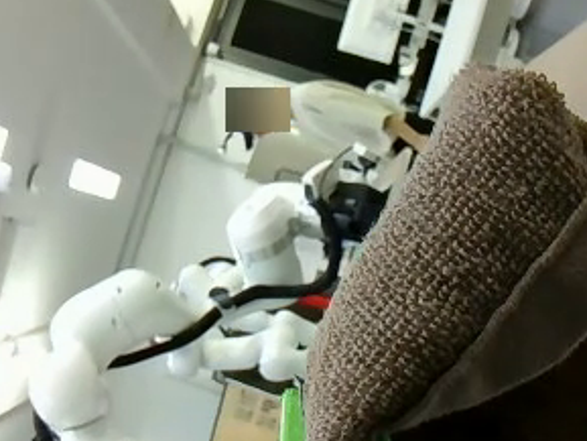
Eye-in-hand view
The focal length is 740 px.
Operator: If you stretched a string from the brown towel near (492,297) straight to the point at (226,425), how long would it be (m)?
Robot: Approximately 3.31 m.
Operator: Distance, the point at (120,104) to the point at (252,37) (m)?
Robot: Approximately 1.35 m.
Operator: What's the depth of the brown towel near (492,297) in this frame (m)?
Robot: Approximately 0.11 m.
Operator: Quick one: depth of the point at (120,104) (m)?
Robot: Approximately 4.74 m.
